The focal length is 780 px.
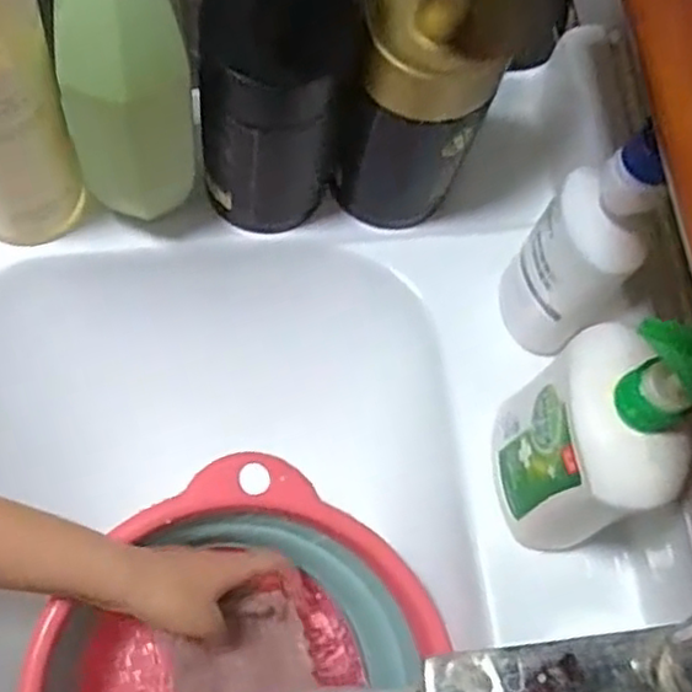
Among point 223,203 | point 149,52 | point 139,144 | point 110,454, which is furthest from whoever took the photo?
point 110,454

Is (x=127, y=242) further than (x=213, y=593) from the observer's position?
Yes

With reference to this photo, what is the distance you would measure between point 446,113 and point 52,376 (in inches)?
12.51

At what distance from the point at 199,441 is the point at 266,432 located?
53 mm

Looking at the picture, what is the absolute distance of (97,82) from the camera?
40.9 centimetres

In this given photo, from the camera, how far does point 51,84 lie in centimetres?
43.2

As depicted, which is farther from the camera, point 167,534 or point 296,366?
point 296,366

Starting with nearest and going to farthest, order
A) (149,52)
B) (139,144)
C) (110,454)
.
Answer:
(149,52), (139,144), (110,454)

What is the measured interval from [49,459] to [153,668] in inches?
7.14

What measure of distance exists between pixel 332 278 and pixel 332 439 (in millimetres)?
127

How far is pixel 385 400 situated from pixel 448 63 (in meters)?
0.247

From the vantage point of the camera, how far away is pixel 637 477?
394 millimetres

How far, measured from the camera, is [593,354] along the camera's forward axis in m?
0.416

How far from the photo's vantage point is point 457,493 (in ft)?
1.998

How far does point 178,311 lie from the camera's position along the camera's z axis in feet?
1.839

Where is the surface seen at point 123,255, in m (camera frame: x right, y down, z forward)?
(-0.151, -0.061, 0.529)

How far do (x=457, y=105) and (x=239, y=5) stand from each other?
0.417 feet

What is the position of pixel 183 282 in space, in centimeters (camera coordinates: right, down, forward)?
(-11.4, -4.4, 55.0)

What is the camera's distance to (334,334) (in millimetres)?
591

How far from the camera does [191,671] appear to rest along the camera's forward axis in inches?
19.19

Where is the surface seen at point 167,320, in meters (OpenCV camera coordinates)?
(-0.129, -0.019, 0.561)

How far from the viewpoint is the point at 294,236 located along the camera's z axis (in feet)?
1.807
